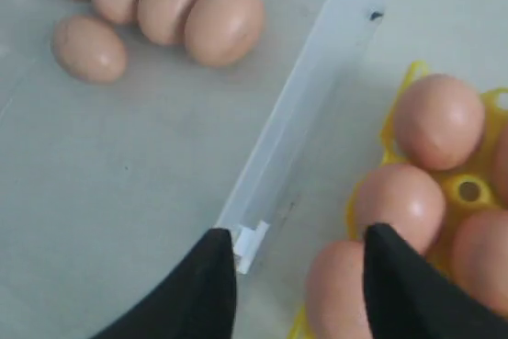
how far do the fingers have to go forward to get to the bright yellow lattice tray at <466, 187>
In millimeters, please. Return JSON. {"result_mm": 88}
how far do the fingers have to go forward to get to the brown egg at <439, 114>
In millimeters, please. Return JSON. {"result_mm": 91}
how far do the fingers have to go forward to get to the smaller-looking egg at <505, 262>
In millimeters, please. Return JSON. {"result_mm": 46}
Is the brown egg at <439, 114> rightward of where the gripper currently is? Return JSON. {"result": true}
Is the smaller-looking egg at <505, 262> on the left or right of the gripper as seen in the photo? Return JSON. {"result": "right"}
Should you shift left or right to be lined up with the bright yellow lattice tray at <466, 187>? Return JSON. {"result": "right"}
